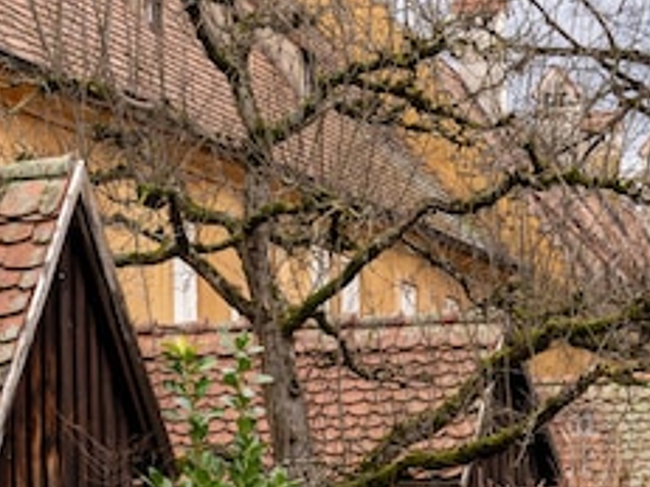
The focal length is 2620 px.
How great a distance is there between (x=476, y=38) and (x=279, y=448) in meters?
3.89

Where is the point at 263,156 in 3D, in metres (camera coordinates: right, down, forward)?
(-0.35, -0.49, 14.82)

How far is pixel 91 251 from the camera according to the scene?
43.2ft

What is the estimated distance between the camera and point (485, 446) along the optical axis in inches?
610

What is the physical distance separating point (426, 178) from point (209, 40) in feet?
32.2

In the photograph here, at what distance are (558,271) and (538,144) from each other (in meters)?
4.75

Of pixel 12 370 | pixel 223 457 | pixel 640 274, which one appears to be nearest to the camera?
pixel 12 370

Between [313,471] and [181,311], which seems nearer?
[313,471]

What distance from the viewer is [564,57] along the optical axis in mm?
27015

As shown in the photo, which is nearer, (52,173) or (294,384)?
(52,173)

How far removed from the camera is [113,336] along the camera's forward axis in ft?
44.4

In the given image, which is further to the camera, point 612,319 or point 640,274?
point 640,274

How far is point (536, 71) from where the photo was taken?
25.7m

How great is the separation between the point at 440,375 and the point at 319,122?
5111 millimetres

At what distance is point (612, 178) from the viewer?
15.2 m

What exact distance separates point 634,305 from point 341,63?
2.50 meters

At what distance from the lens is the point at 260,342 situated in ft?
49.5

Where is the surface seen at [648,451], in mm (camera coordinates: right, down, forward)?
(3893, 2507, 31311)

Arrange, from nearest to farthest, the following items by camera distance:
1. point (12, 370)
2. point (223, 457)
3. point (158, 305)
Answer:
point (12, 370) < point (223, 457) < point (158, 305)

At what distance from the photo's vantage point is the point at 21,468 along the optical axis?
1243cm

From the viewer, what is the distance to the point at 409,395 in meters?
20.7

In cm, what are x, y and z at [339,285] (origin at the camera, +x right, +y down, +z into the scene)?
(8, 23, 1447)

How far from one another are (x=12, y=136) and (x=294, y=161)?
3739mm
